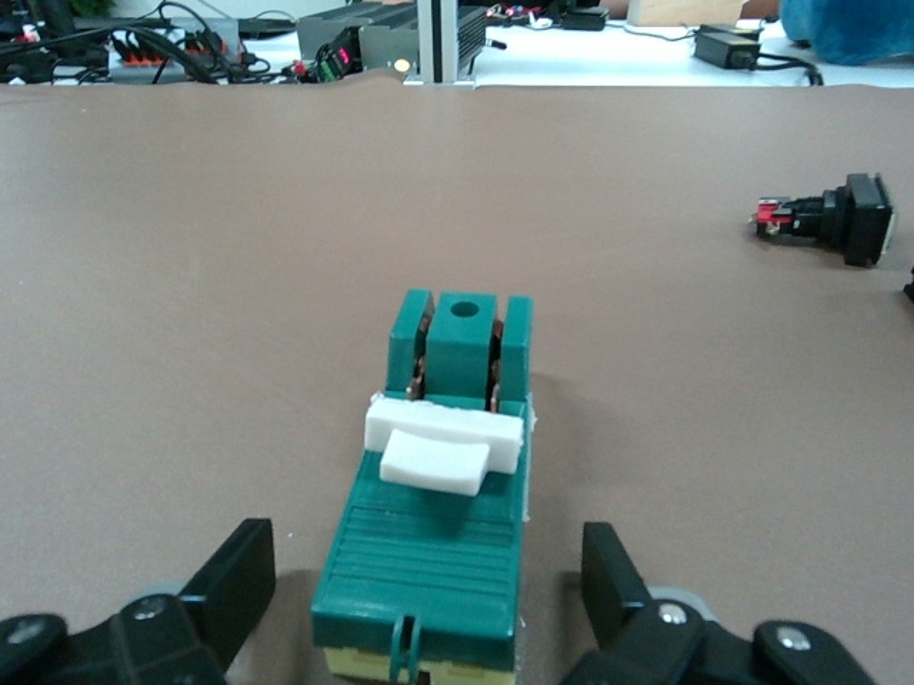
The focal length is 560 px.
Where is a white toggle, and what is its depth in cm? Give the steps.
Position in the image: (434, 450)
Edges: (364, 434), (518, 459)
Apparent size = √((518 − 364)² + (459 − 434)²) = 156 px
Actual size ≈ 3.8 cm
Depth = focal length × actual size ÷ apparent size = 560 × 3.8 ÷ 156 = 13.6 cm
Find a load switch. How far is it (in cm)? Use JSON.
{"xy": [429, 557], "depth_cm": 12.3}
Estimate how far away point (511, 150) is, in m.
0.446
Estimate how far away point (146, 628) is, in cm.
10.2
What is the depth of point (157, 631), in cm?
10.1
